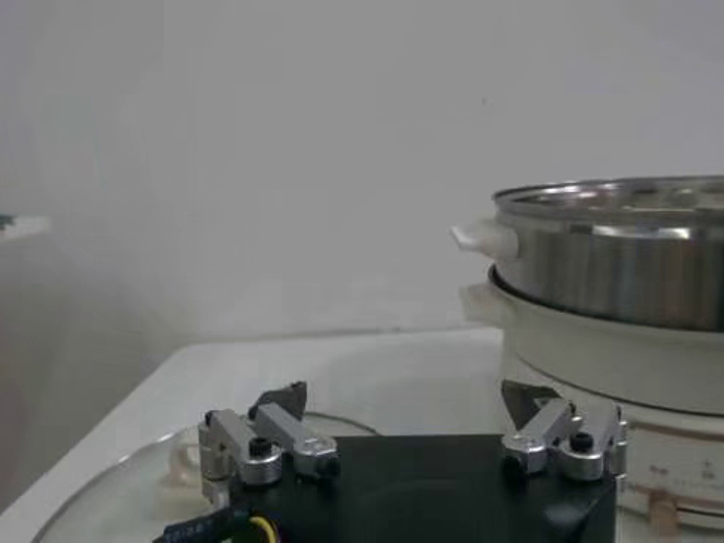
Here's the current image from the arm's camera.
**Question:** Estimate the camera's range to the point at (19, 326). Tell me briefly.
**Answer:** The depth is 73.1 cm.

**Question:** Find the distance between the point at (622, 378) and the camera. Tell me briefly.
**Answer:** About 30.3 cm.

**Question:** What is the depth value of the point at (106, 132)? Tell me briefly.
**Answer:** 66.3 cm, roughly.

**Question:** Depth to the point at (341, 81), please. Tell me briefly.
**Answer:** 64.0 cm.

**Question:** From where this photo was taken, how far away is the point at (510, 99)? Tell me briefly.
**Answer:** I'd estimate 63.9 cm.

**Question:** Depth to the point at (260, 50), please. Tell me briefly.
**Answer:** It's about 63.3 cm away.

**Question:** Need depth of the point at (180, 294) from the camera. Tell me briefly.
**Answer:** It's 71.4 cm away.

